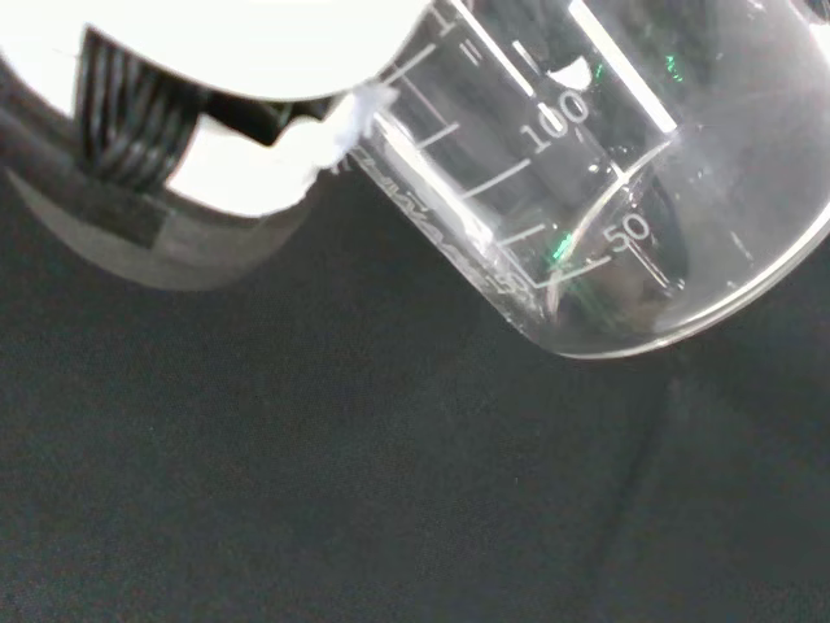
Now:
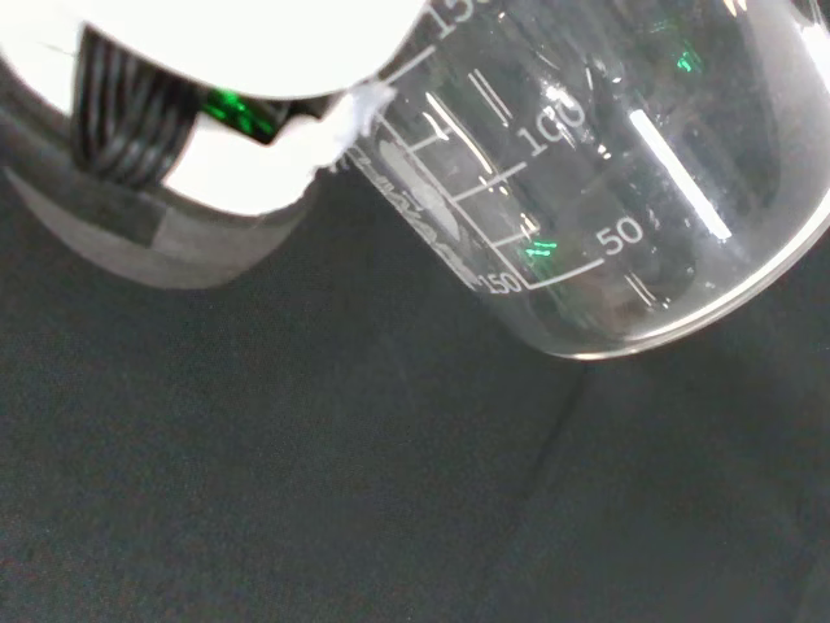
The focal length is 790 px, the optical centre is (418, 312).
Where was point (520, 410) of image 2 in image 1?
[587, 456]
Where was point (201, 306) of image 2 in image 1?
[227, 354]
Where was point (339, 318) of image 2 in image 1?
[375, 361]
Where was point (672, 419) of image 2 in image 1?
[768, 463]
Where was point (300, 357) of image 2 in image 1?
[335, 404]
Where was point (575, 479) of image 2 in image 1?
[660, 533]
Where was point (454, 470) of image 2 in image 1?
[518, 524]
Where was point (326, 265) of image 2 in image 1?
[357, 306]
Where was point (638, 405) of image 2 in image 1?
[726, 448]
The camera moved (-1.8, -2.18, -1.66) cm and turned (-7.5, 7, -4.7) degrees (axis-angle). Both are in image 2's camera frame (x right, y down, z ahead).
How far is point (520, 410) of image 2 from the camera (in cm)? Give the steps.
In image 1: (587, 456)
Lens distortion: small
With the camera's turn undone = (587, 456) rotated by (7.5, -7, 4.7) degrees = (479, 358)
Disparity in y = 358 - 410 = -52 px
Pixels from centre = 358 - 312 = 46 px
Depth = (focal length * move down - pixels from centre * move ahead) / disparity = (790 * (-2.18) - 46 * (-1.66)) / (-52) = (-1722.2 - (-76.36)) / (-52) = -1645.84 / (-52) = 31.7 cm
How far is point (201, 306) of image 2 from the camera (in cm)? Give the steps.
In image 1: (227, 354)
Lens distortion: small
With the camera's turn undone = (227, 354) rotated by (7.5, -7, 4.7) degrees = (122, 229)
Disparity in x = 122 - 201 = -79 px
Pixels from centre = 122 - 418 = -296 px
Depth = (focal length * move right - pixels from centre * move ahead) / disparity = (790 * (-1.8) - (-296) * (-1.66)) / (-79) = (-1422 - 491.36) / (-79) = -1913.36 / (-79) = 24.2 cm
